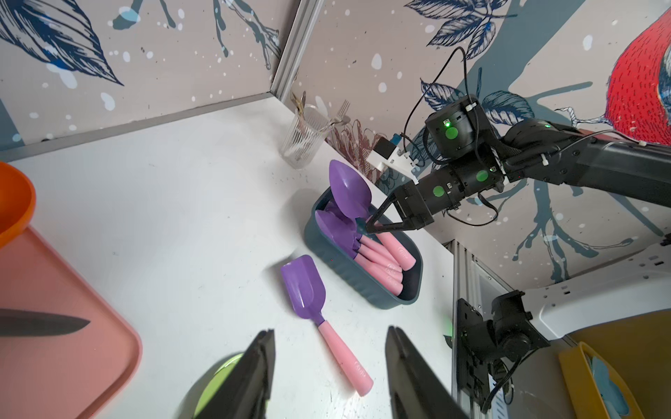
1. At what distance from the camera does point (197, 133) appear in m? Number only.
0.477
2. Please report the distance between the lens and point (610, 294). Give it in m. Number only.
0.324
3. What's farther from the viewpoint: point (148, 263) or point (165, 49)?
point (165, 49)
4. point (474, 395) or point (186, 231) nearer to camera
point (186, 231)
